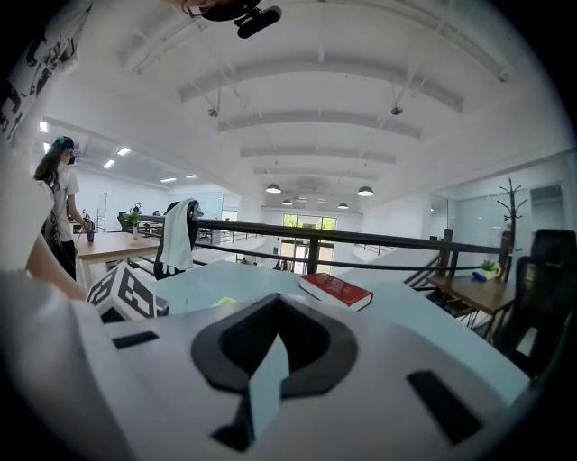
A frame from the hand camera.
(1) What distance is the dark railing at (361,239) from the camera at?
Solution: 0.85 m
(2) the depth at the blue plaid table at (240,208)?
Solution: no blue plaid table visible
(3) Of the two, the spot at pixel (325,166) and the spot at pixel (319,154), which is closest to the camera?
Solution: the spot at pixel (319,154)
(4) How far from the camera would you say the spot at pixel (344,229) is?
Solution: 6.05 m
